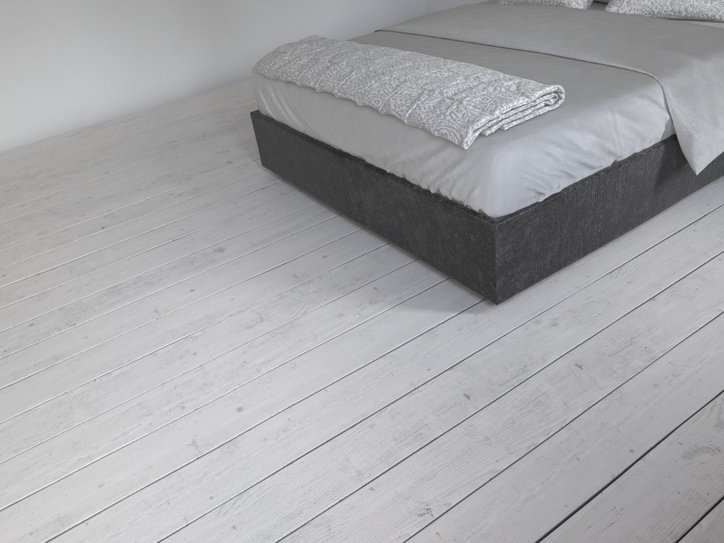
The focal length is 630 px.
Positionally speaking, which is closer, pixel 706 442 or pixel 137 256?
pixel 706 442

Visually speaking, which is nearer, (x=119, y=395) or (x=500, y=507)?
(x=500, y=507)

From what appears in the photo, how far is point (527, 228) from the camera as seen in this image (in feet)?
6.08

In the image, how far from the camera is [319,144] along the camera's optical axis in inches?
98.4

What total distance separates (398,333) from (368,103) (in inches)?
30.8

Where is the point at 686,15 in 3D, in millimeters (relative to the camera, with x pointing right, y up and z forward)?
(1291, 1012, 2497)

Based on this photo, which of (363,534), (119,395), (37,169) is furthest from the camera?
(37,169)

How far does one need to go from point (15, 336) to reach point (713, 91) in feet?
8.22

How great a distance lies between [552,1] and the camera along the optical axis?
2880 millimetres

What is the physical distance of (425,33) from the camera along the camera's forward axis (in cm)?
284

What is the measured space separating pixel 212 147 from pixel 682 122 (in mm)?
2449

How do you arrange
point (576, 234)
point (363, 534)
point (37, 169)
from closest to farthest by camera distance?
point (363, 534)
point (576, 234)
point (37, 169)

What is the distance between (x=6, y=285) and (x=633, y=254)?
2379 millimetres

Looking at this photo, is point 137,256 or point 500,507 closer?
point 500,507

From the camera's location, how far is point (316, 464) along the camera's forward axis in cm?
154

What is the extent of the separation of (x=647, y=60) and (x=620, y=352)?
1.02 meters

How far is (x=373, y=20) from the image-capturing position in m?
5.23

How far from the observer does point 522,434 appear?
1.53 m

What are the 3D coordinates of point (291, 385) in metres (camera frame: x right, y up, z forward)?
(-0.20, -0.33, 1.79)

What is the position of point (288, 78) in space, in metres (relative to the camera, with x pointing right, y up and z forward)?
(-0.30, 0.77, 2.54)

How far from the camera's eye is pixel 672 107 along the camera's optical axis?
2045mm

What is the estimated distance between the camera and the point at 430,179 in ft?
6.43

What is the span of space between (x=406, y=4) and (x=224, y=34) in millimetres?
1665
